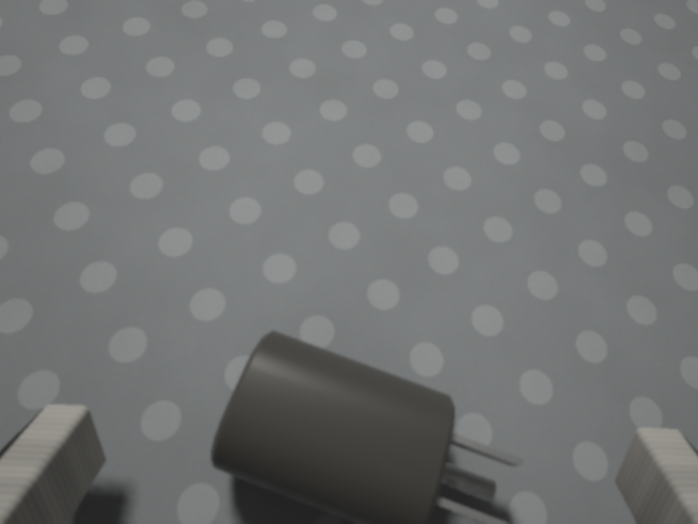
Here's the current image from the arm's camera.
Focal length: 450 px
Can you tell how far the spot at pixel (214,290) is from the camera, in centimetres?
Roughly 12.8 cm.
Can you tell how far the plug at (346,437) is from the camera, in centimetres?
Roughly 9.0 cm.
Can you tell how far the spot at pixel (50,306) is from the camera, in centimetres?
Roughly 12.3 cm.
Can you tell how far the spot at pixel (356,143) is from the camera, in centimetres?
Roughly 15.3 cm.
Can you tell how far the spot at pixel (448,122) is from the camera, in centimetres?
Roughly 15.9 cm.
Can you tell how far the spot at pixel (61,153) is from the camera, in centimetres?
Roughly 14.3 cm.
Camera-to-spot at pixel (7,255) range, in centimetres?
Roughly 12.8 cm.
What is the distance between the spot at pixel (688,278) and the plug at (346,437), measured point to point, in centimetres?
Roughly 12.3 cm.
